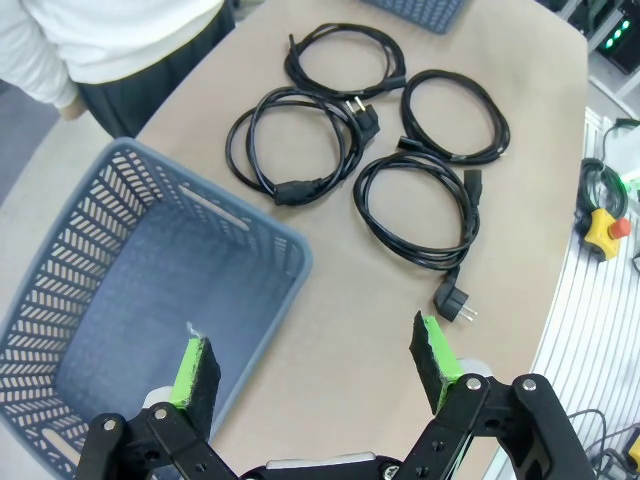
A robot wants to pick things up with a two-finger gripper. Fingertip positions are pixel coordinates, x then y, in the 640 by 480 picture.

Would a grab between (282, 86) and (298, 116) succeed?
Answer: Yes

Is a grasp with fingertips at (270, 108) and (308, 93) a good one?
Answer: No

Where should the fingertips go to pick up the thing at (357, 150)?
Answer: [[311, 122], [343, 100]]

